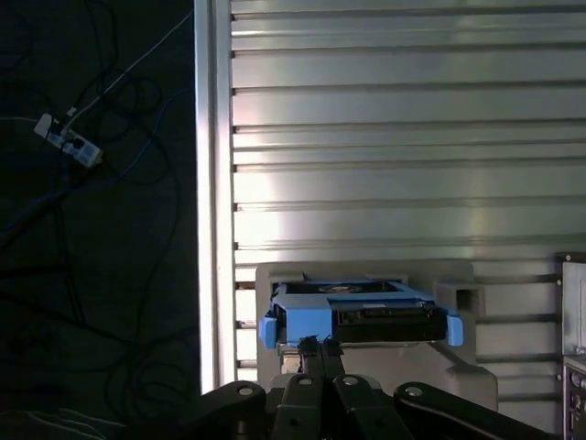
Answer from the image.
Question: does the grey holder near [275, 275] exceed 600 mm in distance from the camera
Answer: No.

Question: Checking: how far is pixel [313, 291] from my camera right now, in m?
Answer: I'd estimate 0.277 m.

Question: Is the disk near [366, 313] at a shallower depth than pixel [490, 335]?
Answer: Yes.

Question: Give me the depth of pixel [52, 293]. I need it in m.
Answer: Close to 1.176 m.

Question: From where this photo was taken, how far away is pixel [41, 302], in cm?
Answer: Roughly 117.5 cm.

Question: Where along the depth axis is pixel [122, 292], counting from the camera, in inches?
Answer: Depth: 46.4 in.

